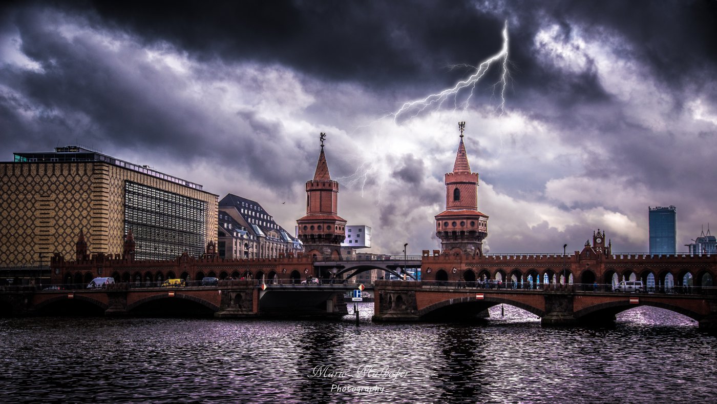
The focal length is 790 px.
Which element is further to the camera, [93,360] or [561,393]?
[93,360]

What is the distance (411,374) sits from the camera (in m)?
60.5

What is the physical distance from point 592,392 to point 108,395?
32361 mm

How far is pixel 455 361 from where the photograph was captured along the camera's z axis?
67.4 metres

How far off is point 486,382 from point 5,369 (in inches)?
1522

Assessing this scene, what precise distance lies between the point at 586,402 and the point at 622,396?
363 cm

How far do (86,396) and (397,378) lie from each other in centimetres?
2183

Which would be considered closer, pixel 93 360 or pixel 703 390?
pixel 703 390

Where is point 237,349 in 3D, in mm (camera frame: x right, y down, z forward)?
(-11742, 14335, 76688)

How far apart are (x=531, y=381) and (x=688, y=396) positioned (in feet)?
34.8

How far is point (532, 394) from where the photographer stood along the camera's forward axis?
5247 centimetres

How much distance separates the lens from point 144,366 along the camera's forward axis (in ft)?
214

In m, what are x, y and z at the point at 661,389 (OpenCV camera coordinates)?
(20.65, 12.79, 53.69)

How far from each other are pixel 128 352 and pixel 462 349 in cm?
3181

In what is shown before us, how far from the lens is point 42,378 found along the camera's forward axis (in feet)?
195

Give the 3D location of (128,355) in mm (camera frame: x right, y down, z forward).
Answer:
(-21298, 14144, 72875)

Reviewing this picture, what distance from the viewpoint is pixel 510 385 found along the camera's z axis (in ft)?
182

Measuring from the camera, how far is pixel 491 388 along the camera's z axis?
5456 cm

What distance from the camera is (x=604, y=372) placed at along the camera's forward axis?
61375 millimetres

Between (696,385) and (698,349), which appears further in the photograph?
(698,349)

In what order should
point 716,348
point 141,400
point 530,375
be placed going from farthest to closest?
point 716,348, point 530,375, point 141,400

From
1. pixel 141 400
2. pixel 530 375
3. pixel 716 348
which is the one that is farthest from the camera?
pixel 716 348

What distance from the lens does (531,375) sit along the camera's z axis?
60156 mm
